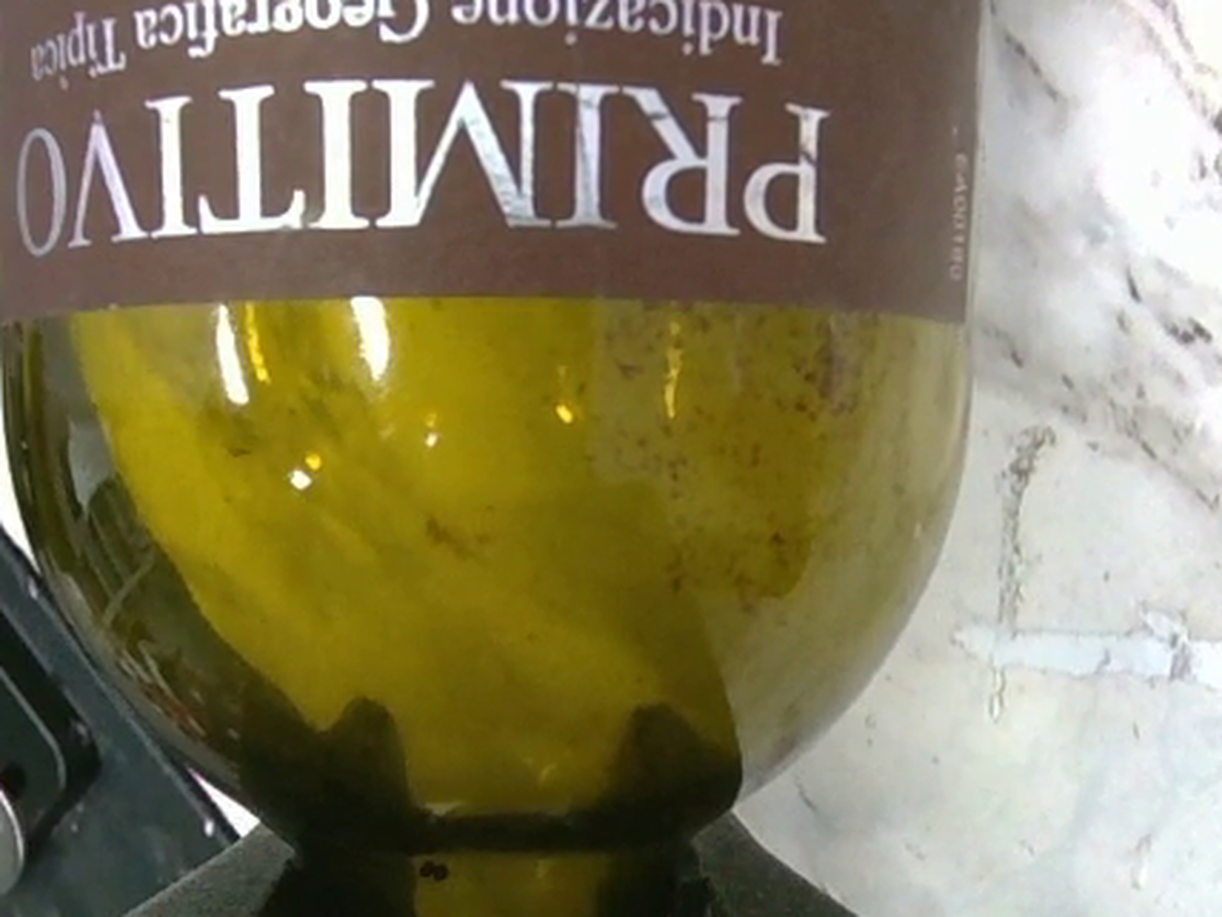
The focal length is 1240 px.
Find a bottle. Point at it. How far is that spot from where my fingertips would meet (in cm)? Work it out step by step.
Where the fingertips would meet: at (519, 774), depth ~ 14.9 cm
Bottle: at (483, 195), depth ~ 8.0 cm
Ahead = object depth - fingertip depth = 8.0 - 14.9 = -6.9 cm
Right of the fingertips ~ 0.0 cm
Down from the fingertips ~ -4.6 cm
Total distance = sqrt(ahead**2 + right**2 + down**2) = sqrt((-6.9)**2 + 0.0**2 + (-4.6)**2) = 8.3 cm
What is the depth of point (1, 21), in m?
0.093
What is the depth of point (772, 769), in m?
0.109
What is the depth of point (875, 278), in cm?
9.2
